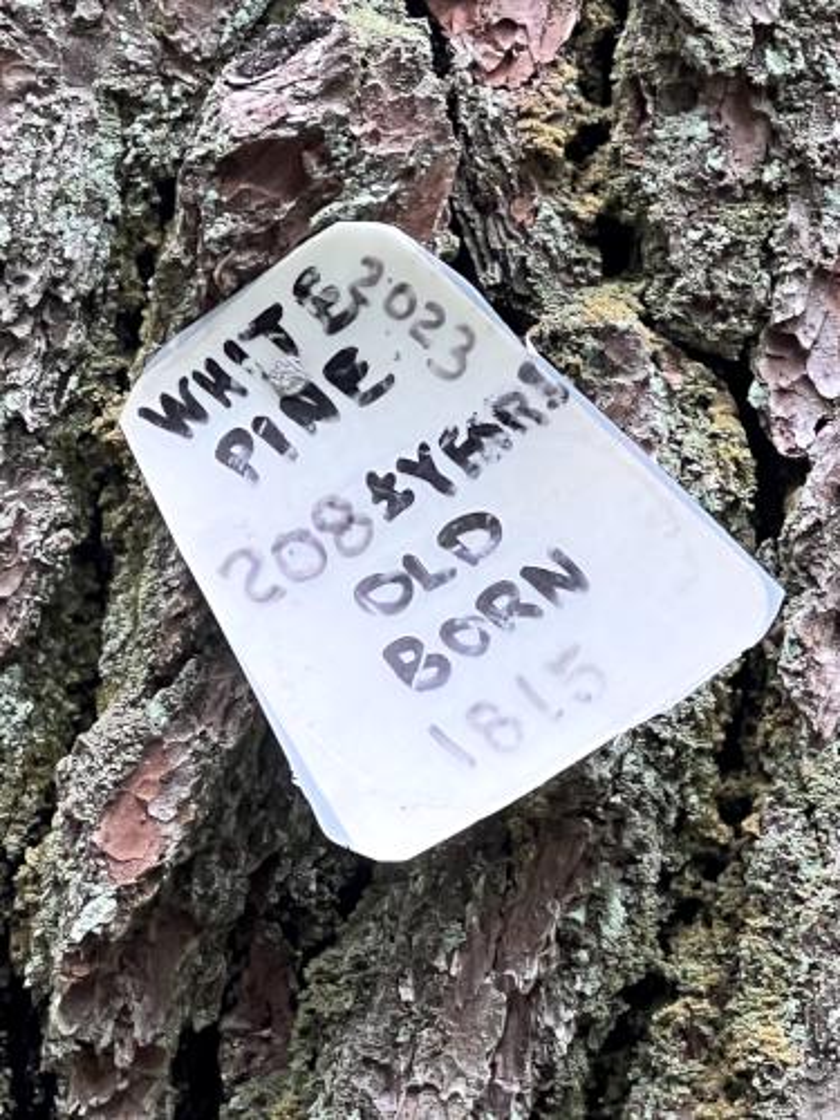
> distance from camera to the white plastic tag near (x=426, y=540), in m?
0.431 m.
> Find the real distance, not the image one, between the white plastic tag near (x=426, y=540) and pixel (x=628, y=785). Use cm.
5.8 cm.
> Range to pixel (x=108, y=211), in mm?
468 mm.
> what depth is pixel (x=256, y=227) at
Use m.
0.431 m.
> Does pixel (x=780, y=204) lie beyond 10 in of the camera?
Yep.
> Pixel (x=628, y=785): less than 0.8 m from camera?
Yep.
